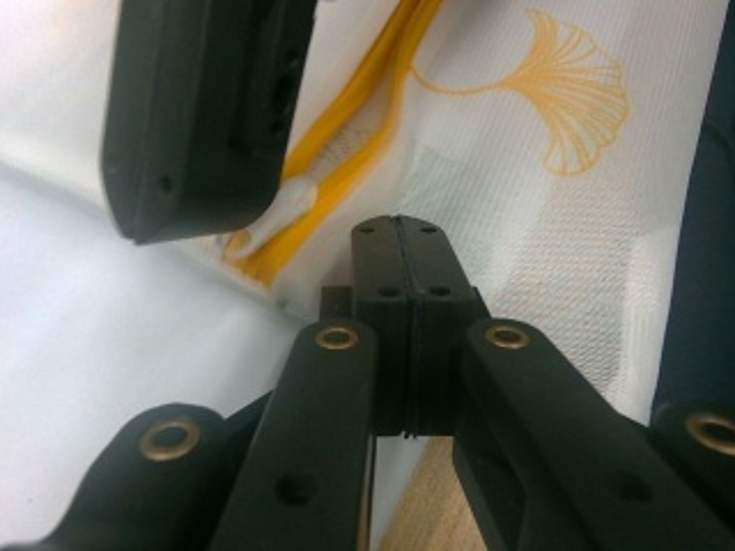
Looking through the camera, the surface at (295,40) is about 2.8 in away.
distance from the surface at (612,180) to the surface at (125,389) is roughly 4.9 in
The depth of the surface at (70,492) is 3.7 in.
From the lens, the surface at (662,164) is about 5.1 in away.
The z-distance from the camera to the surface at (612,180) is 5.0 in.
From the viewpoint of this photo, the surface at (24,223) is 4.8 in away.
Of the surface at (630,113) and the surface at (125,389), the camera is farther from the surface at (630,113).
